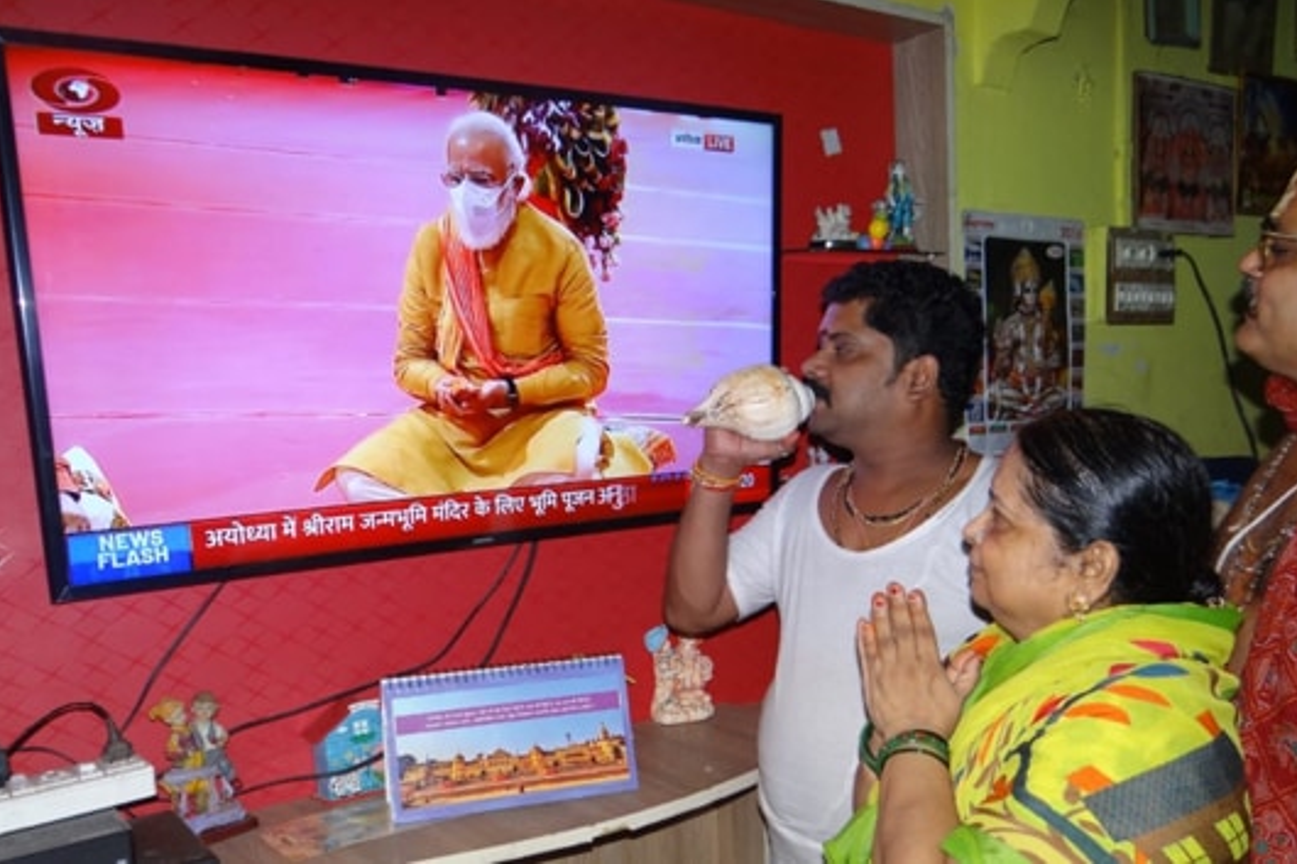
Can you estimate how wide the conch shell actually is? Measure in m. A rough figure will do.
About 0.1 meters.
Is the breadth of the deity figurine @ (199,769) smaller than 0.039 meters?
No.
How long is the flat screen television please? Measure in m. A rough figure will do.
About 0.9 meters, I think.
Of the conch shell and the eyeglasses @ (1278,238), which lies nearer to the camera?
The eyeglasses is the nearer one.
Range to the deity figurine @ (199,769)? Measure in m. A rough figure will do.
Somewhere near 1.6 meters.
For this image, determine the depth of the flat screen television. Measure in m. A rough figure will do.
About 1.7 meters.
